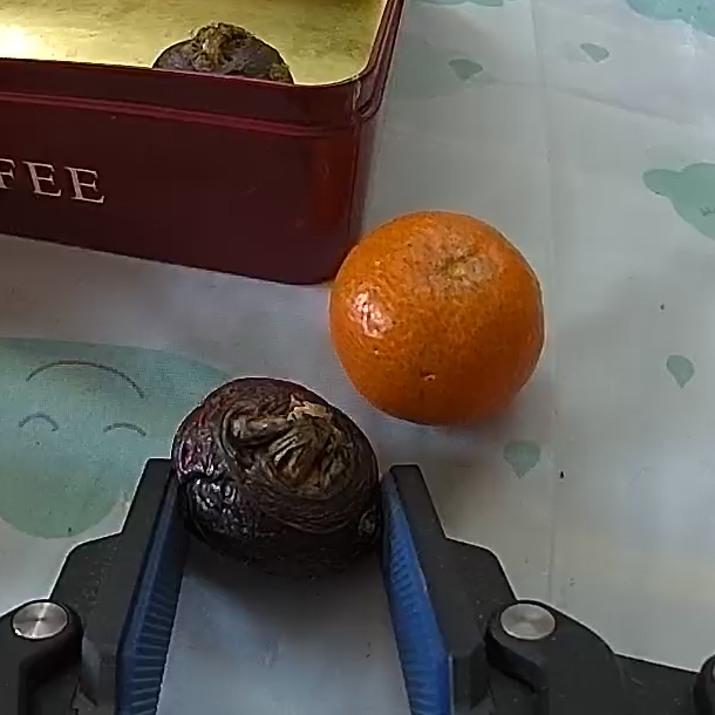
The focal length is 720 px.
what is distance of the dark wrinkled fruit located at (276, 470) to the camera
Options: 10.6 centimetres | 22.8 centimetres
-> 10.6 centimetres
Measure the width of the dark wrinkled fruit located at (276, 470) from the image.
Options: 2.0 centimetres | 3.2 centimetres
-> 3.2 centimetres
